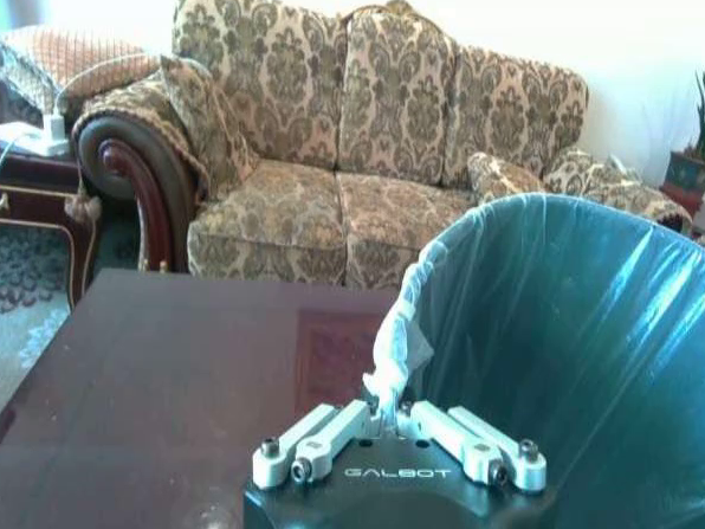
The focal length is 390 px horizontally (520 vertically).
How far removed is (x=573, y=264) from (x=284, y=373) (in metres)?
0.57

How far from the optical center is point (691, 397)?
24.5 cm

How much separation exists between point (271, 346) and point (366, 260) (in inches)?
24.58

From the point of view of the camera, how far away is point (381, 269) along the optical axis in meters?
1.38

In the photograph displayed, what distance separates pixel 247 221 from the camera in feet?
4.30

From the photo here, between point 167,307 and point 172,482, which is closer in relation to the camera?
point 172,482

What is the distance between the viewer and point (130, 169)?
121.4cm

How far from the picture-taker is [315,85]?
1.76 metres

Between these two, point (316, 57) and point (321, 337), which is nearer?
point (321, 337)

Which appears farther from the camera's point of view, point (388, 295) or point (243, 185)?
point (243, 185)

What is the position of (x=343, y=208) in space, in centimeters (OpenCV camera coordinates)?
(-3.4, -16.3, 150.2)

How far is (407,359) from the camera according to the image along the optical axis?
0.693 ft

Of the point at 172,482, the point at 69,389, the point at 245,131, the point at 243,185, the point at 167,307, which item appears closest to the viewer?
the point at 172,482

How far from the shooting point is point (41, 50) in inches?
57.98

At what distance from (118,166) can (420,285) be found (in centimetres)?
125.2

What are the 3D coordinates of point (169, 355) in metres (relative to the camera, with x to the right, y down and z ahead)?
(-0.342, 0.128, 0.730)

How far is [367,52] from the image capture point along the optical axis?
5.839 ft

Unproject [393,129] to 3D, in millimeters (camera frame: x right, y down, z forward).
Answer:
(196, -485, 1839)

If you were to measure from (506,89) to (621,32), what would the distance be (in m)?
0.91

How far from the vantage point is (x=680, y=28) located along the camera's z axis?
2.19m

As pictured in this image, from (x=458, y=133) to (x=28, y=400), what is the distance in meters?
1.77

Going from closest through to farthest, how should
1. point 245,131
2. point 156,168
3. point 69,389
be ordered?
point 69,389 < point 156,168 < point 245,131

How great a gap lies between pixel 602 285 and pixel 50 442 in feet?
2.30
